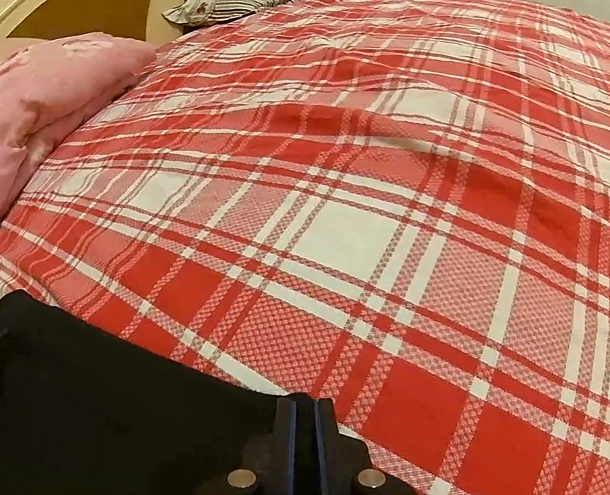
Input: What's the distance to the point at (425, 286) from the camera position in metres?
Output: 0.147
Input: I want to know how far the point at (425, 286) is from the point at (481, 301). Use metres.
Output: 0.026
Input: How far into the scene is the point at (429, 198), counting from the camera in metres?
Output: 0.182
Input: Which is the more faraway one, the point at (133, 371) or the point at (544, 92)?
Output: point at (544, 92)
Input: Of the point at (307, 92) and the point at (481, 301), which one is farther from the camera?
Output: point at (307, 92)
